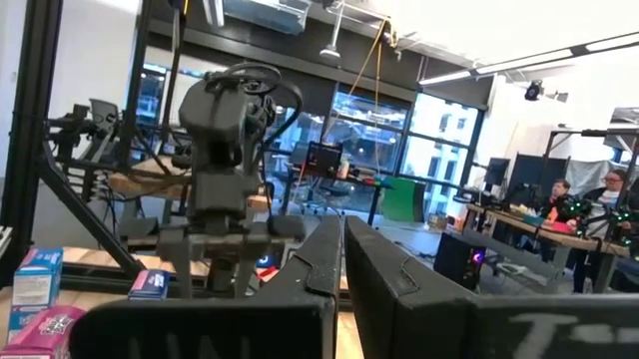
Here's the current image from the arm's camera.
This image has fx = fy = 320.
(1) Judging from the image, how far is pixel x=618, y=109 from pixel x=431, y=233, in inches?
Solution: 100.4 in
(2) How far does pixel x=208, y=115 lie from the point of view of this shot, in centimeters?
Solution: 30.1 cm
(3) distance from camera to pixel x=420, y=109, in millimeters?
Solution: 4640 mm
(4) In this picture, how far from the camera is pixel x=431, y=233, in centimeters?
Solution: 465.3 cm
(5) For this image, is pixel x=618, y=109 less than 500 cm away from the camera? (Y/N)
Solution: Y
